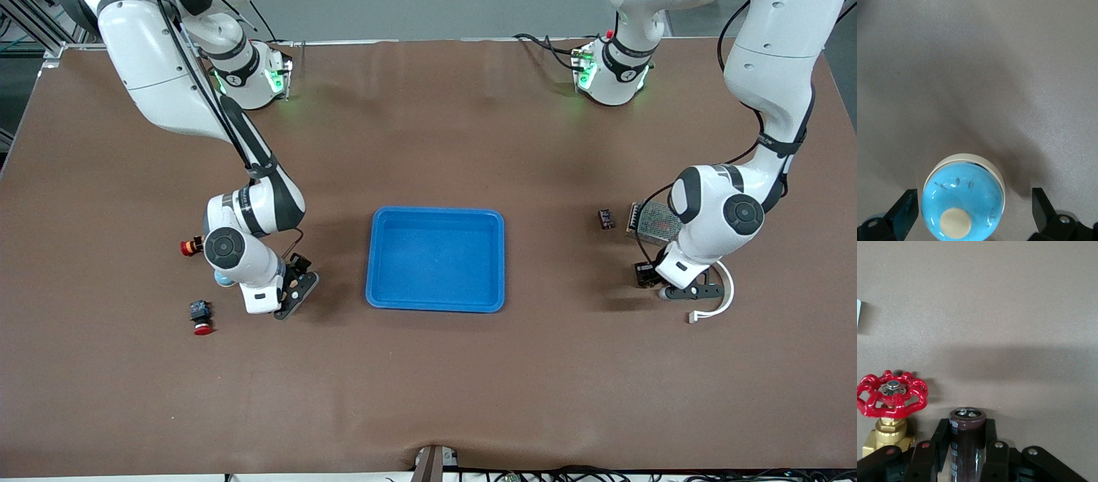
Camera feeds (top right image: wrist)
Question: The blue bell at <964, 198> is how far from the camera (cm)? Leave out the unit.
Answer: 12.3

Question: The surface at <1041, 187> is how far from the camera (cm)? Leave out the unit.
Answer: 15.5

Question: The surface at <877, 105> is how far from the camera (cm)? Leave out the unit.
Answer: 15.9

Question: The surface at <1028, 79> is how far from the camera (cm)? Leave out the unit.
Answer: 14.6

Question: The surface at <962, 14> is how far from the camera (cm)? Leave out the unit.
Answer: 14.4

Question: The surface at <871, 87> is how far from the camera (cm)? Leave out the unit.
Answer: 15.8

